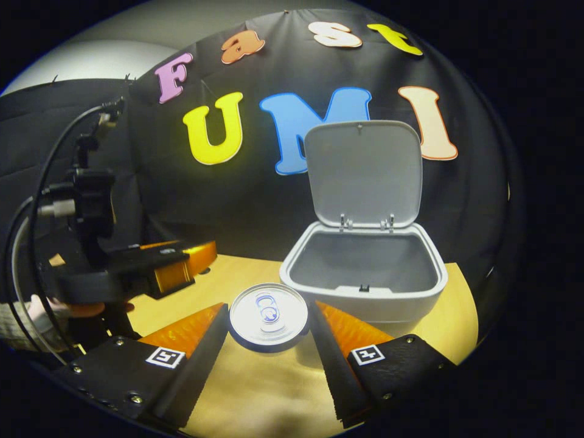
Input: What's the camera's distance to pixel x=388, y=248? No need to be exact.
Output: 31 centimetres
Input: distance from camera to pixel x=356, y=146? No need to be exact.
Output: 26 centimetres
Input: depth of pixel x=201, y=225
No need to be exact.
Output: 76 centimetres
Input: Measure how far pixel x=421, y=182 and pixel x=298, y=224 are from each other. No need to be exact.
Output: 45 centimetres
